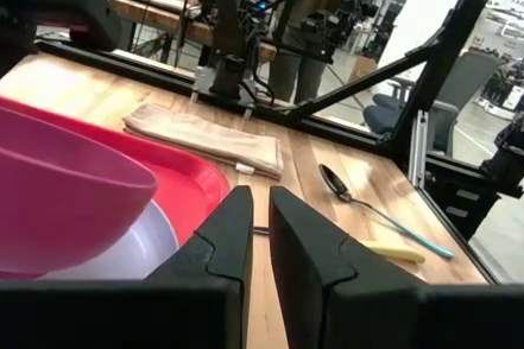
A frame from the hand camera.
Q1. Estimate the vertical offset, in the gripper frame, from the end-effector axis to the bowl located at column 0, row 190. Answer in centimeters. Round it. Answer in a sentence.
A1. You'd move 2 centimeters down.

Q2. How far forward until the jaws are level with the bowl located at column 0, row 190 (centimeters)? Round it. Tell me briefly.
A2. Estimated 5 centimeters.

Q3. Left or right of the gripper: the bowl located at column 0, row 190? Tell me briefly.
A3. Easy: left.

